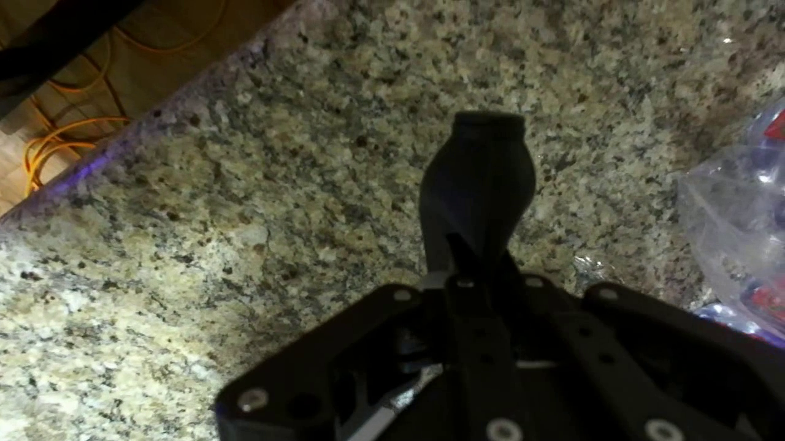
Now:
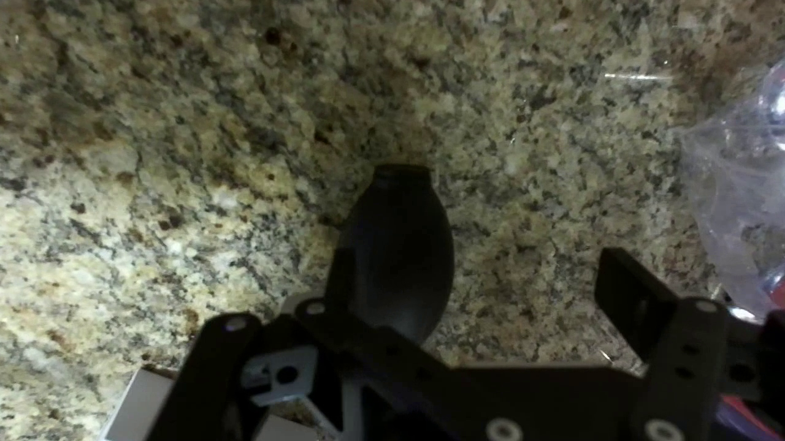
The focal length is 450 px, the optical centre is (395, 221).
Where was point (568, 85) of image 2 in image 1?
[585, 150]
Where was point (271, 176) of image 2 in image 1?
[360, 237]
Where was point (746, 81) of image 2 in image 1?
[733, 131]
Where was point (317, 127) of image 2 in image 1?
[394, 200]
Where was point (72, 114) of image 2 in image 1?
[223, 209]
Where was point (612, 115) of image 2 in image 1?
[621, 168]
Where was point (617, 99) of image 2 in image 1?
[625, 156]
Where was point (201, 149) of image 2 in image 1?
[311, 223]
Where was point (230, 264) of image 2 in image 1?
[331, 300]
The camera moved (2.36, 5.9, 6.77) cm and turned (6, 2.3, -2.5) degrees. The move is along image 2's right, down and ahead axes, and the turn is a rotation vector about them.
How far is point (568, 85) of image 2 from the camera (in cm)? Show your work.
Same point in image 1: (585, 150)
Lens distortion: small
With the camera's turn undone = (585, 150) rotated by (-6, -2.3, 2.5) degrees = (564, 206)
Parallax in y = 206 - 85 = 121 px
Pixels from centre = 206 - 221 = -15 px
Depth = (focal length · move down - pixels from centre · move ahead) / parallax = (450 · 5.9 - (-15) · 6.77) / 121 = (2655 - (-101.55)) / 121 = 2756.55 / 121 = 22.8 cm
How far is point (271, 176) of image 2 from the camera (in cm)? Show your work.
Same point in image 1: (360, 237)
Lens distortion: small
With the camera's turn undone = (360, 237) rotated by (-6, -2.3, 2.5) degrees = (340, 283)
Parallax in y = 283 - 176 = 107 px
Pixels from centre = 283 - 221 = 62 px
Depth = (focal length · move down - pixels from centre · move ahead) / parallax = (450 · 5.9 - 62 · 6.77) / 107 = (2655 - 419.74) / 107 = 2235.26 / 107 = 20.9 cm
